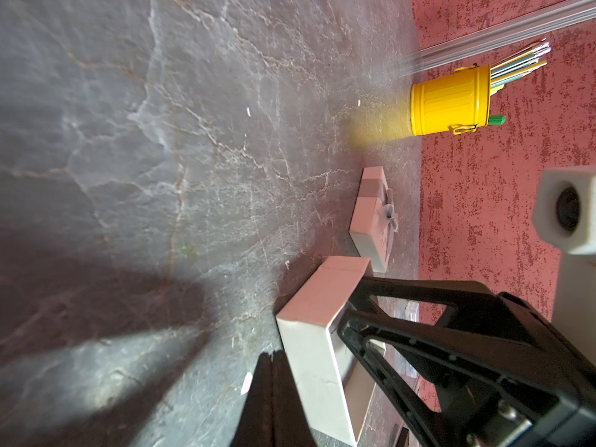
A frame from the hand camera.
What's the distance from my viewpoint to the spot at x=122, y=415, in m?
0.071 m

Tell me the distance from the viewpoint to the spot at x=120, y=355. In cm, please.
7.0 cm

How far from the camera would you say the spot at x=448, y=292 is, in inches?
6.4 in

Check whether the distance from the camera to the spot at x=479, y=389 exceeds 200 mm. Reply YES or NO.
NO

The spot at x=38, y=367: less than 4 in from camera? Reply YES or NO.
YES

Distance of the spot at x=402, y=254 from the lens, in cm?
45.9 cm

